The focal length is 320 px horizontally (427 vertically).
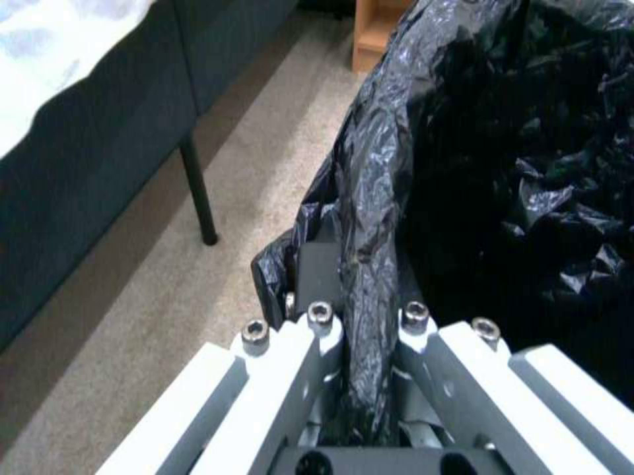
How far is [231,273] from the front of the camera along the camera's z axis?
21.78 inches

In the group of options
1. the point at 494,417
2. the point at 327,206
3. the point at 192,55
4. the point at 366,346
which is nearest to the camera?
the point at 494,417

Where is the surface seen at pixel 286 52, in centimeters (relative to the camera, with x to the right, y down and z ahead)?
(-9.4, -45.2, 104.6)

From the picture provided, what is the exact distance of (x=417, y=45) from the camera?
0.124 metres

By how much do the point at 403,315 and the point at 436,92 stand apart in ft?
0.225

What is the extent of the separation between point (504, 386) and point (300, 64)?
40.35 inches

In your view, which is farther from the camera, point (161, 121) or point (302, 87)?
point (302, 87)

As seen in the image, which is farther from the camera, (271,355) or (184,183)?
(184,183)

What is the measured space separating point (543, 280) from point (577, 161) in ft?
0.180

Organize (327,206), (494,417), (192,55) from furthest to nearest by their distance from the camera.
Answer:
(192,55) → (327,206) → (494,417)

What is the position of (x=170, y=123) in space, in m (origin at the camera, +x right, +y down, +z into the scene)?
(-0.183, -0.108, 0.404)

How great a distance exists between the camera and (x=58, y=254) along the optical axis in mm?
291

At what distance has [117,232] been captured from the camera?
0.606 m

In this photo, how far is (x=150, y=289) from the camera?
0.536 meters

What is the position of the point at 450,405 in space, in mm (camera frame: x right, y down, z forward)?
(34, 32, 81)

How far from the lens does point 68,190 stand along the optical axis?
28.6 cm

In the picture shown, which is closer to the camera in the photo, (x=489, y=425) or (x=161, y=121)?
(x=489, y=425)

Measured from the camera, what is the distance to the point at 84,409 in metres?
0.429

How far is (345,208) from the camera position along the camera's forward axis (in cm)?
11.0

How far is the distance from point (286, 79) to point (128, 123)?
672mm

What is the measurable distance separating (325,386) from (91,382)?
0.492 meters

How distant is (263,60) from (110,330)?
29.88 inches

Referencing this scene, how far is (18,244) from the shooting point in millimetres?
255
